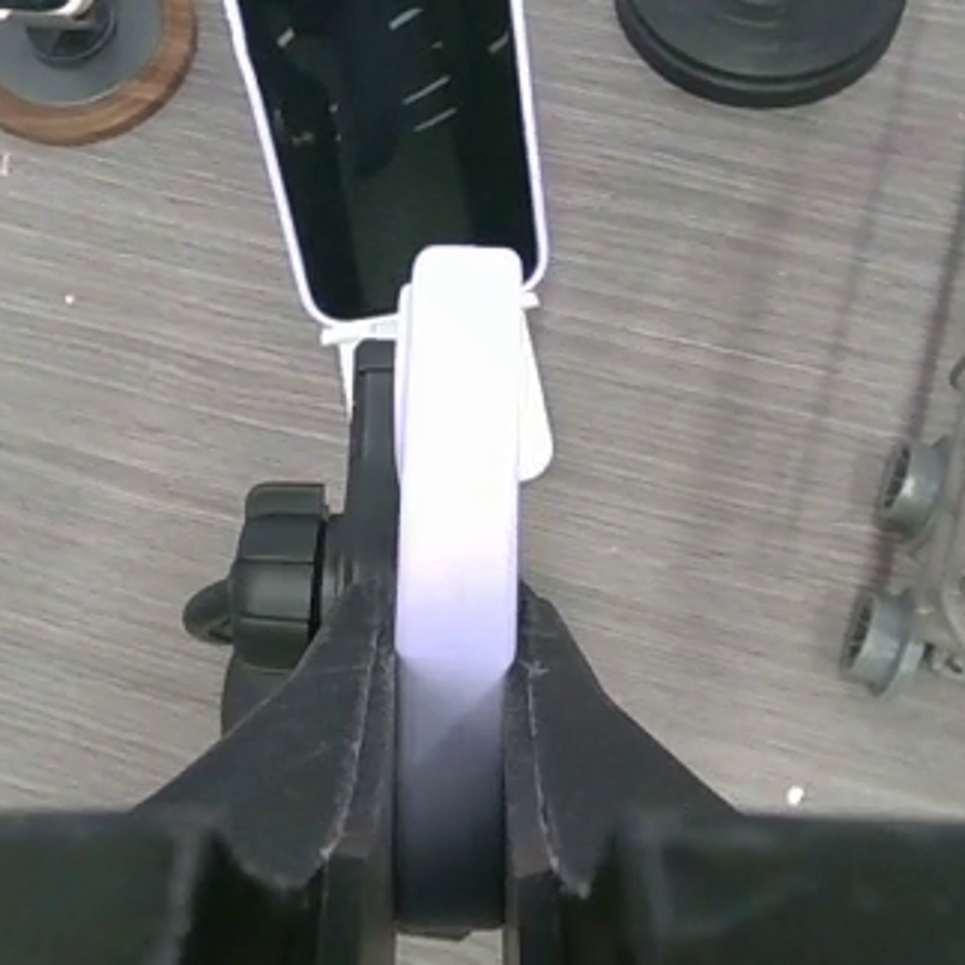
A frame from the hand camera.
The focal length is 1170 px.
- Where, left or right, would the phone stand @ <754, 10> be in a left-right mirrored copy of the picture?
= left
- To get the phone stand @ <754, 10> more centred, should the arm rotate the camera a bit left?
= no
